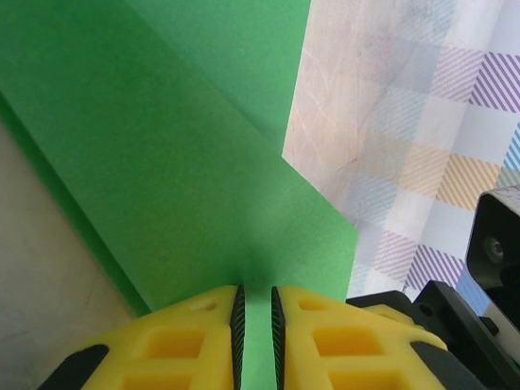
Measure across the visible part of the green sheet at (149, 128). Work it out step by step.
Physical size: about 3.6 cm
Opposite edges: (65, 211), (202, 77)
Size in pixels = sqrt((202 - 65)^2 + (211 - 77)^2) = 192 px
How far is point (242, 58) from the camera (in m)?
0.088
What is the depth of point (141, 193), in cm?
7.5
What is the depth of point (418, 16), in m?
0.202
